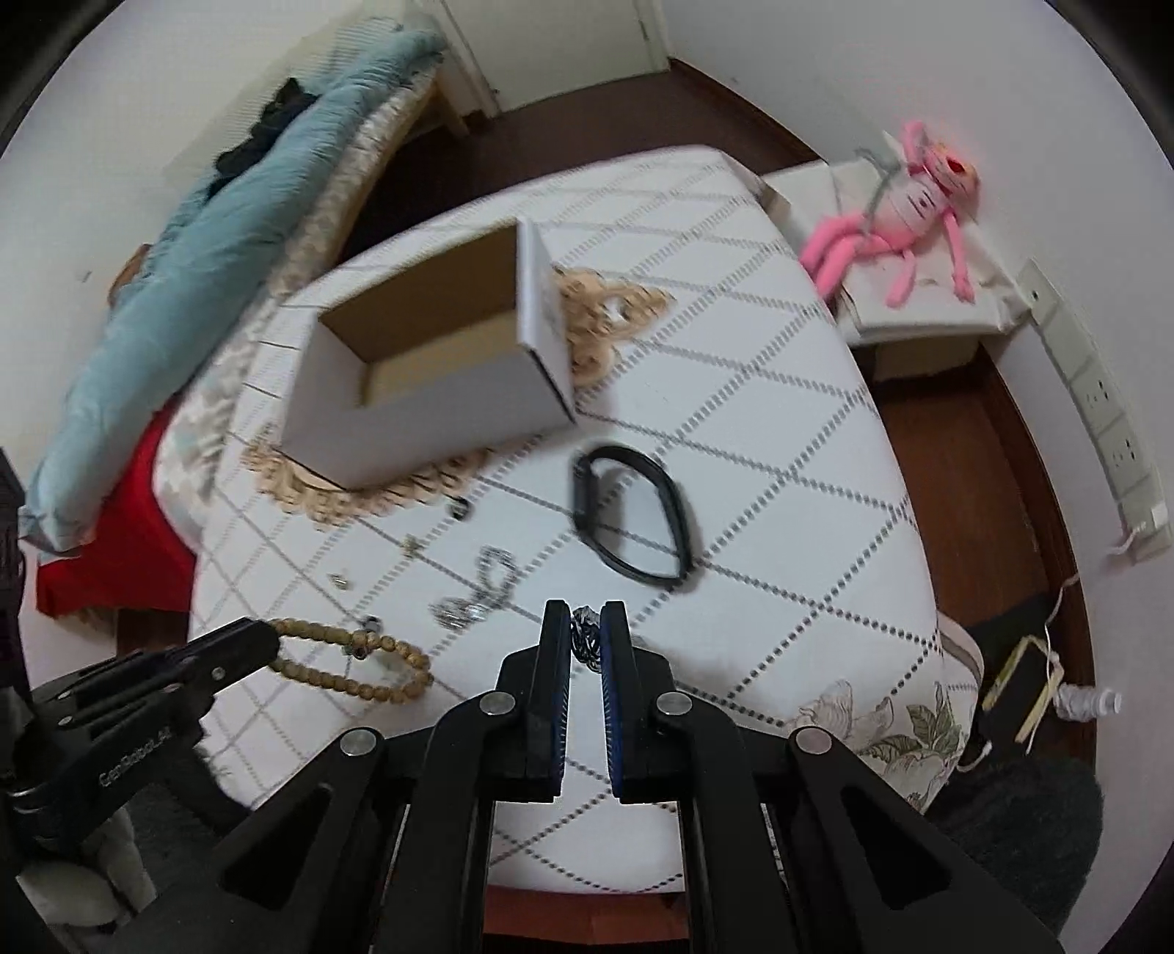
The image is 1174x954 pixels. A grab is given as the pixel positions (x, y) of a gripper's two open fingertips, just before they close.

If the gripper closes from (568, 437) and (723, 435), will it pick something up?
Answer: No

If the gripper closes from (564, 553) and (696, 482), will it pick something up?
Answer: Yes

